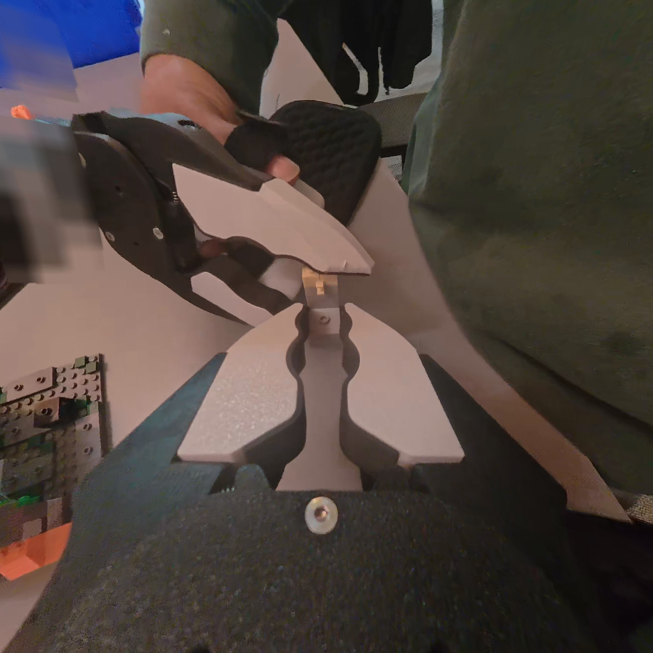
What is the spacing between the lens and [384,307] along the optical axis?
0.226m

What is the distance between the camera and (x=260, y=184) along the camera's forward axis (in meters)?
0.106

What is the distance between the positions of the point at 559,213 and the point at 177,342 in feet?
0.868

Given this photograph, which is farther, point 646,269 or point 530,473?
point 646,269

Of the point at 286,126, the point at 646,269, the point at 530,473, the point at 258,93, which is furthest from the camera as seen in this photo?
the point at 286,126

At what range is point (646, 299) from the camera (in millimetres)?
120

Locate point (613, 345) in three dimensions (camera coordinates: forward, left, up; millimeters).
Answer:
(136, -142, -10)

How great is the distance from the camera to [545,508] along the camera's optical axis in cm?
5.4

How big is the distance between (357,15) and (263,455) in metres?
1.114

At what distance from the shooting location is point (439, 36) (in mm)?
1496

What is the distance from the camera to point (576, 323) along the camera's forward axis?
14.6cm

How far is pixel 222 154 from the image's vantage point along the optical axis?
106 millimetres

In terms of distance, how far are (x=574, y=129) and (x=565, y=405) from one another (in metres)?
0.155

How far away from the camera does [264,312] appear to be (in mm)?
153

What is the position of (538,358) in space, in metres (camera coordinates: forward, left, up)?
(0.171, -0.132, -0.020)

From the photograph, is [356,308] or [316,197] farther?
[316,197]

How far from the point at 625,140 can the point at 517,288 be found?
0.077m

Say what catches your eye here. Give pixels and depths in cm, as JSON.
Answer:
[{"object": "pale table", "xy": [141, 328], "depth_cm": 22.8}, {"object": "grey studded baseplate build", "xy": [46, 424], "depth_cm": 18.4}, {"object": "dark green sweatshirt", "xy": [530, 212], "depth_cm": 15.4}]
